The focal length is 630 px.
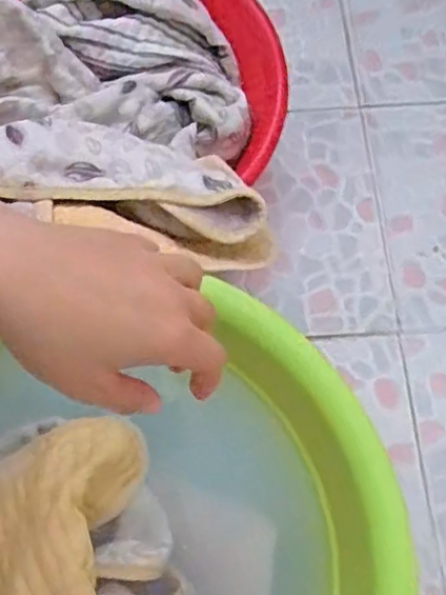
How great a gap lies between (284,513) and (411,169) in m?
0.468

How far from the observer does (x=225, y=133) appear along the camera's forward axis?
0.635m

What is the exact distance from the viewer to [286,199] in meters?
0.764

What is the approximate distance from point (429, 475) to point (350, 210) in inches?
12.47

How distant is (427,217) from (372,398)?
238 mm

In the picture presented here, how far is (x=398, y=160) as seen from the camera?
0.809m

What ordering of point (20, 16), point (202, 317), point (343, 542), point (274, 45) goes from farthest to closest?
point (274, 45), point (20, 16), point (343, 542), point (202, 317)

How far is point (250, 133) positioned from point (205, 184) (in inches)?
5.26

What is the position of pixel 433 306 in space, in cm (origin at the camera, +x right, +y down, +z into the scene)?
(24.5, 1.2, 75.9)

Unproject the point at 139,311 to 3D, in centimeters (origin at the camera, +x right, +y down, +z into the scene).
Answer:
(-3.7, 0.6, 27.7)

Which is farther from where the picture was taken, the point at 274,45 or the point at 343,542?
the point at 274,45

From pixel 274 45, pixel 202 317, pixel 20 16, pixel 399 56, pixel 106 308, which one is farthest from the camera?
pixel 399 56

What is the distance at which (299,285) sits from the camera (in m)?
0.733

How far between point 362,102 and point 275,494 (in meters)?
0.518

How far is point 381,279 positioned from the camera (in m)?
0.760

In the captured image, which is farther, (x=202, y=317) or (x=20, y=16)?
(x=20, y=16)

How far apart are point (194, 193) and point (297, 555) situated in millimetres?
322

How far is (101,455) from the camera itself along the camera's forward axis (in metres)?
0.485

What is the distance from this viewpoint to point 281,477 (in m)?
0.555

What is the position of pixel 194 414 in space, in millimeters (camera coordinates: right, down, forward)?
(-27, 109, 580)

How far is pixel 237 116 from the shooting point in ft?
2.129

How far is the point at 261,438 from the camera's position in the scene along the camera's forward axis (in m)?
0.564

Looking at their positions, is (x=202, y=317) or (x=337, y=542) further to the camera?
(x=337, y=542)
